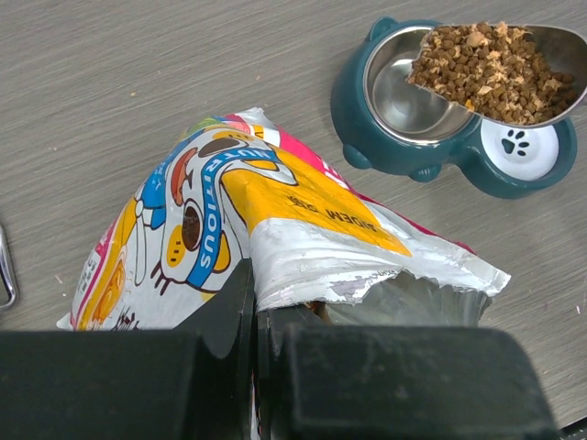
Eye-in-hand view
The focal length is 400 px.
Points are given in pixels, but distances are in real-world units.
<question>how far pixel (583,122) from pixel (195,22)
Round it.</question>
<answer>The distance is about 47 cm.</answer>
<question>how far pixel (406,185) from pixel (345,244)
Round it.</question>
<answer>The distance is about 35 cm.</answer>
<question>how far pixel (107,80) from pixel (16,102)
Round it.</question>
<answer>The distance is about 10 cm.</answer>
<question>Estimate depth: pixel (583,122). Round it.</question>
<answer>Its depth is about 49 cm.</answer>
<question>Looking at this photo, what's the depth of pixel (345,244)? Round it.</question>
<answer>It's 12 cm away.</answer>
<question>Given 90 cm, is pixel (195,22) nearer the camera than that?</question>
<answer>Yes</answer>
